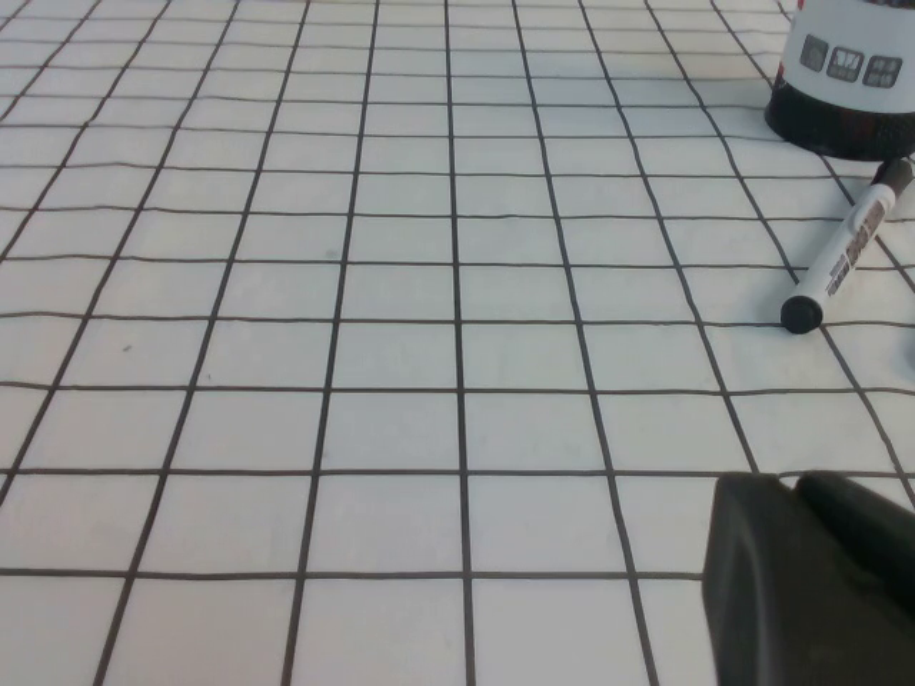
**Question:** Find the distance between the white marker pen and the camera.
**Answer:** 33.6 centimetres

